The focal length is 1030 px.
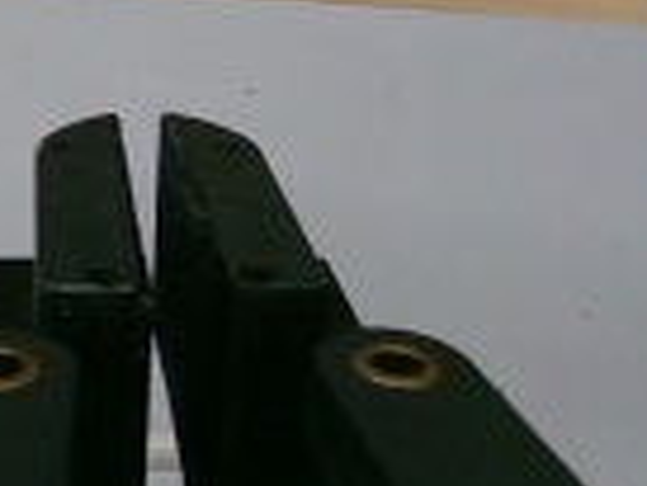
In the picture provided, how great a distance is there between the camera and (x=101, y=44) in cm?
30.1

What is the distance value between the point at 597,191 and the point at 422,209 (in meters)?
0.043

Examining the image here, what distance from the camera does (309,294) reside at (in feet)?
0.257

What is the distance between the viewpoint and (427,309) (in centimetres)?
24.7

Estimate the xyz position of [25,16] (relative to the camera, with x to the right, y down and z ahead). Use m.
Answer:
(-0.091, -0.071, 0.308)

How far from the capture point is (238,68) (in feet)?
0.976

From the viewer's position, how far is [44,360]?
6.9 centimetres

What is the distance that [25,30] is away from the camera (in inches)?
11.92

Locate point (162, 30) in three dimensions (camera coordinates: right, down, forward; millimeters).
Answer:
(-48, -64, 307)

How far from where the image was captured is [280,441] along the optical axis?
0.081m

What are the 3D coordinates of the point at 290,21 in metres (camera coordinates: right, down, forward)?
(-0.010, -0.067, 0.313)

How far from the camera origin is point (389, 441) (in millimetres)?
67

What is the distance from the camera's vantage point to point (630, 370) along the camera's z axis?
0.797 feet
